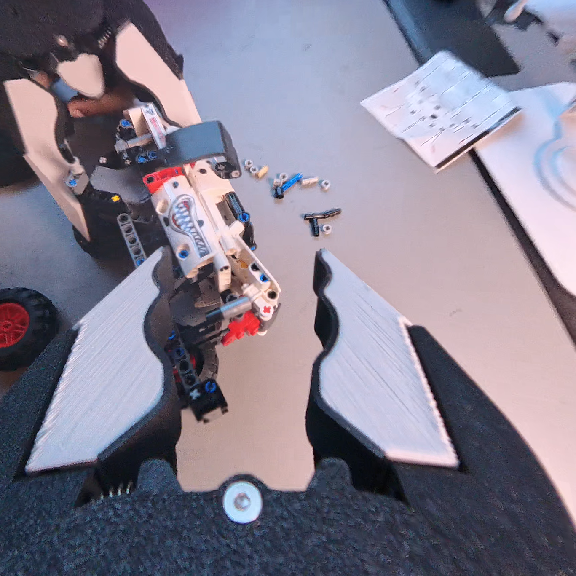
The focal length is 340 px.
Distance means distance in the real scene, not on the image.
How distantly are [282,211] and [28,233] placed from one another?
0.208 metres

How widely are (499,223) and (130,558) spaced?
0.364 metres

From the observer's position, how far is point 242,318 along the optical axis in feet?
0.612

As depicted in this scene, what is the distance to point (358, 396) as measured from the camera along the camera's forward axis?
7.6 centimetres

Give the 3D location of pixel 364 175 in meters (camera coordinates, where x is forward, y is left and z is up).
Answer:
(0.323, -0.068, 0.104)

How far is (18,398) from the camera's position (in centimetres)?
6.5

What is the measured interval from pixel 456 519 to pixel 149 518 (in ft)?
0.156

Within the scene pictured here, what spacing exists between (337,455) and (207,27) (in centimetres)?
43.8

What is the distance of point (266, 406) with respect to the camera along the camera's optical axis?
238mm

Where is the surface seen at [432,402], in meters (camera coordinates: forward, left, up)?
(0.077, -0.030, -0.024)

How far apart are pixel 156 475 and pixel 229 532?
0.053 ft

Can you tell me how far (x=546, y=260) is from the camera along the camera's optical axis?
31.9 centimetres

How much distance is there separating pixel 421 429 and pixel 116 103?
0.965ft

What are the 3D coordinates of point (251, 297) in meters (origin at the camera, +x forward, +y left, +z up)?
(0.181, 0.021, -0.005)

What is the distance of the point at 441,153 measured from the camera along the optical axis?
13.46 inches

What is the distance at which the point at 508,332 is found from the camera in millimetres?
293

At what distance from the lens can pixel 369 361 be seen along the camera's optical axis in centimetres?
8.5

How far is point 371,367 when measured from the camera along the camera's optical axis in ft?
0.273
